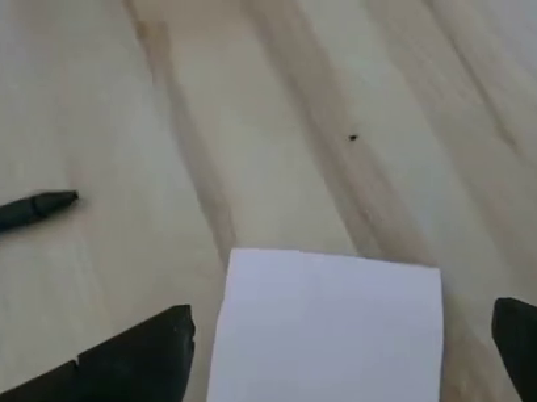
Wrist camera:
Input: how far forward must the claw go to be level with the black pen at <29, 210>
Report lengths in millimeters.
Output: 59 millimeters
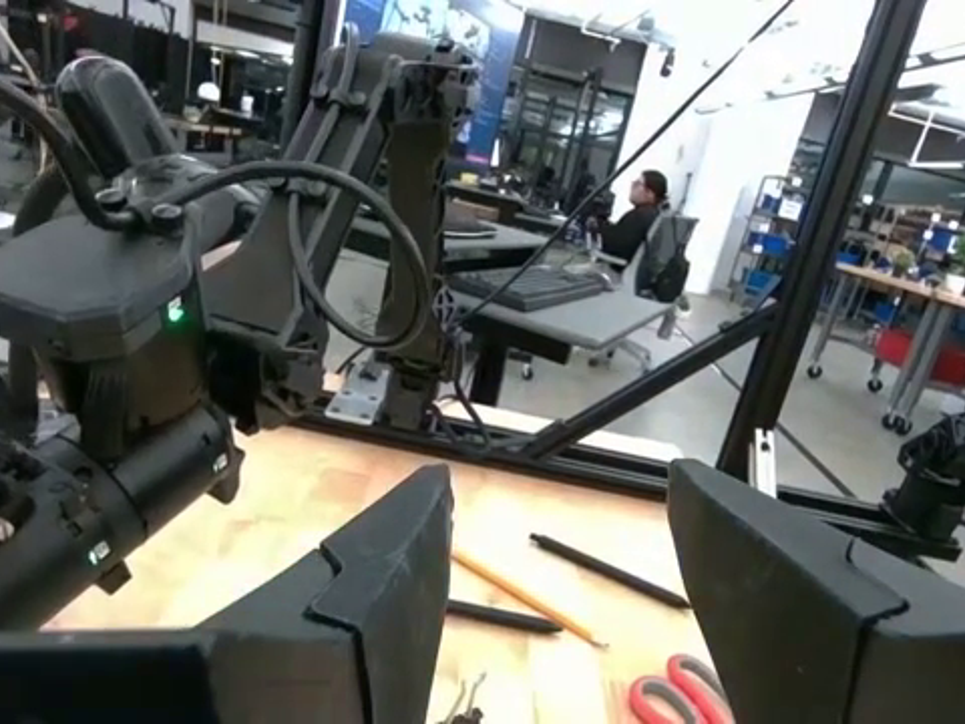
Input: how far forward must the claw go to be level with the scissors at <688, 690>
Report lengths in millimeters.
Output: 233 millimeters
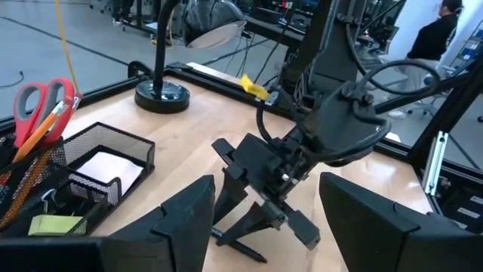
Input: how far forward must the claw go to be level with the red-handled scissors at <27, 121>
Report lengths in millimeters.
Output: 150 millimeters
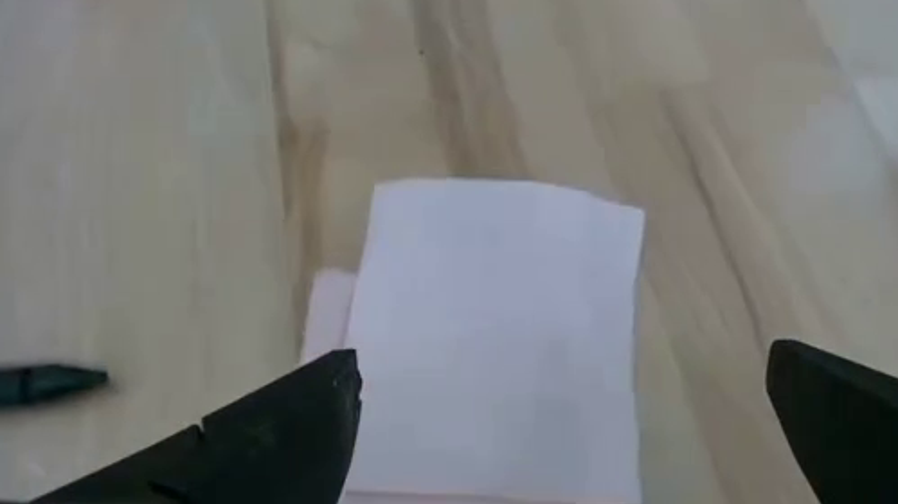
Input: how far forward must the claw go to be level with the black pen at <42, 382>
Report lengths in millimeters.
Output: 17 millimeters
